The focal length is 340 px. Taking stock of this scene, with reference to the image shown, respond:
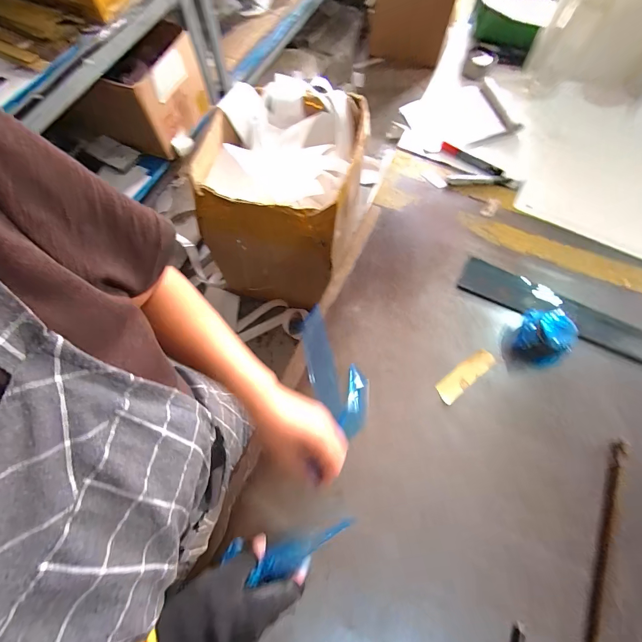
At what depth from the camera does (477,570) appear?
1.360 ft

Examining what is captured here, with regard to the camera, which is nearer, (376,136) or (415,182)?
(415,182)

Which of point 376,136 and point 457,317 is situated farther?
point 376,136

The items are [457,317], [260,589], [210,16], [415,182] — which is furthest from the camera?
[210,16]

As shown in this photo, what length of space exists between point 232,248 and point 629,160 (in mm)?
943

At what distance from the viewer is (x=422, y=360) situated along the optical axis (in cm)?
51.7

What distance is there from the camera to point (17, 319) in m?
0.15

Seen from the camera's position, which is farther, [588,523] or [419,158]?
[419,158]

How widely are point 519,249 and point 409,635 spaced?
586 mm

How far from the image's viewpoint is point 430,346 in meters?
0.52

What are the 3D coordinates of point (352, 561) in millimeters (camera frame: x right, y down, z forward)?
(39, 301, 424)

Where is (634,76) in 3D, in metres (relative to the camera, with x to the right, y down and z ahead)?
(0.658, -0.512, 0.710)

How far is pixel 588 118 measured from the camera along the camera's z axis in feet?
2.23

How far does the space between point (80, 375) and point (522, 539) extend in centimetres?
51.1

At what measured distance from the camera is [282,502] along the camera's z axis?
445 mm

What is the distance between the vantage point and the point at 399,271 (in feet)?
1.87

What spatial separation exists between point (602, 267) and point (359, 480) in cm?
55.0

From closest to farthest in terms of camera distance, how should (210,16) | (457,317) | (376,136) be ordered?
(457,317)
(210,16)
(376,136)

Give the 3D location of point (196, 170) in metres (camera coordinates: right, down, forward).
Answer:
(-0.325, -0.392, 0.883)

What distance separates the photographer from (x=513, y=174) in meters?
0.64

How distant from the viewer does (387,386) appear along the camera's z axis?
0.51m

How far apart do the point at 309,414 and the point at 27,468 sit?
0.28 meters

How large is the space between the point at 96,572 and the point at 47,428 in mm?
86
